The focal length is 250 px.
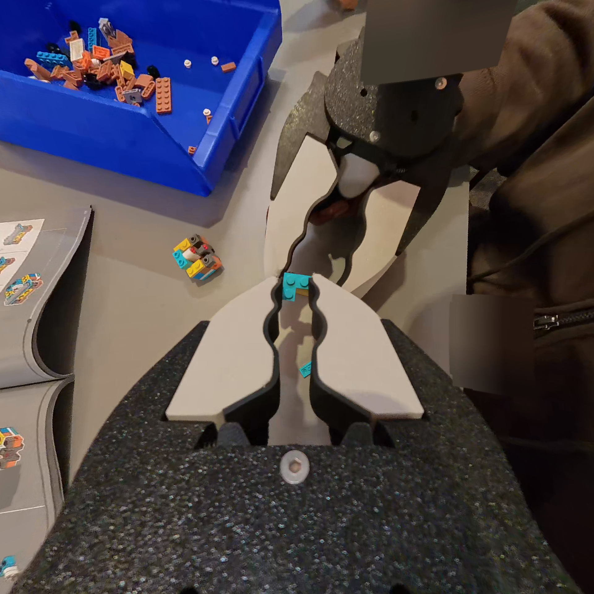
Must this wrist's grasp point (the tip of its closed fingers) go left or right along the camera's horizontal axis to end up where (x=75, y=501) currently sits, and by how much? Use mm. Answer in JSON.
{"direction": "left", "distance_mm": 42}

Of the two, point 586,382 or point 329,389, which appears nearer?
point 329,389

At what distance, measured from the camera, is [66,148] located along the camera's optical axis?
24.5 centimetres

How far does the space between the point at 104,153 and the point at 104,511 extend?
286 mm

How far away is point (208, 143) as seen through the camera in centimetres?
21.0

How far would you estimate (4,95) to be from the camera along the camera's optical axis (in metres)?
0.184

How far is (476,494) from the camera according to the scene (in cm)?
4.9

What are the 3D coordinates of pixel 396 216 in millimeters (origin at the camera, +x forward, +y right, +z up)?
(146, 58, 47)

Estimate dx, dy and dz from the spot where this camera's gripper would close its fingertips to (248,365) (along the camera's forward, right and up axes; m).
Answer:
(-0.068, -0.014, -0.030)

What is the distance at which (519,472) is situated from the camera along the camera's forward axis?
0.203 metres

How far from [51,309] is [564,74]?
0.490 metres

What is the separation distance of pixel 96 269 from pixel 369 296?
10.25 inches

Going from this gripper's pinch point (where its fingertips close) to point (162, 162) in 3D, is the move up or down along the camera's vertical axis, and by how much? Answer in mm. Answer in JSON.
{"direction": "up", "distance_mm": 103}

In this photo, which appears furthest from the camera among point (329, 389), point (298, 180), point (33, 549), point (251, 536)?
point (33, 549)

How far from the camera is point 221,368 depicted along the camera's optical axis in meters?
0.076

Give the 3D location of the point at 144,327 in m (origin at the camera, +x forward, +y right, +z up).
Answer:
(0.225, -0.137, -0.027)

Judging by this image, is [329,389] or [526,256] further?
[526,256]

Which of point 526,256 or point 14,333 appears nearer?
point 14,333

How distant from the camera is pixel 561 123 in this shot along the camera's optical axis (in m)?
0.236

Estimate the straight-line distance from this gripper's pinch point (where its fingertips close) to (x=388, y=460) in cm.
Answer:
10.5

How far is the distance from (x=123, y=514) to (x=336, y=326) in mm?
71

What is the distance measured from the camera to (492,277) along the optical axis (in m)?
0.245

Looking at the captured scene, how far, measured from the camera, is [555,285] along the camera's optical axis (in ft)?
0.610

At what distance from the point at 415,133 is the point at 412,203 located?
0.036 meters

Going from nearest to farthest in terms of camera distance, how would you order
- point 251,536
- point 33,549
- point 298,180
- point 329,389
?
point 251,536
point 329,389
point 298,180
point 33,549

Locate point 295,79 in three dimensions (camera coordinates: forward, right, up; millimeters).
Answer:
(295, -1, 257)

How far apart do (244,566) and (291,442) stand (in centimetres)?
17.9
